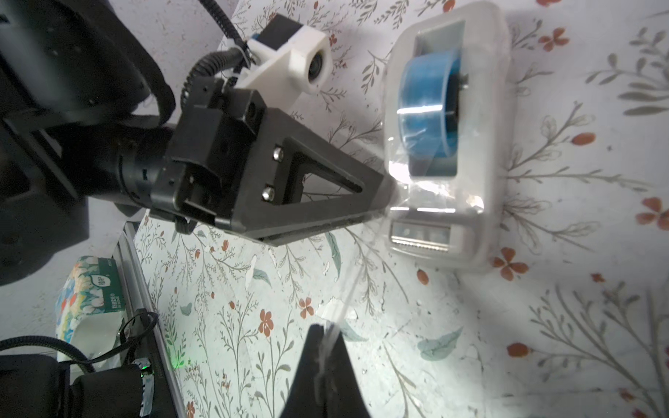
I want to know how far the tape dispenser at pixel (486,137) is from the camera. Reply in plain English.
It's roughly 107 mm from the lens.
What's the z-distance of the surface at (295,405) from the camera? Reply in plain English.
That's 61 mm.
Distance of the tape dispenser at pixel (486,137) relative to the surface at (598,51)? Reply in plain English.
Straight line: 79 mm.
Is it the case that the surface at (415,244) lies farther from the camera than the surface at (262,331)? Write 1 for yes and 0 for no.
0
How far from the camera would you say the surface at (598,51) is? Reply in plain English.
123 mm from the camera.
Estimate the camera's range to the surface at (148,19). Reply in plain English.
About 373 mm from the camera.
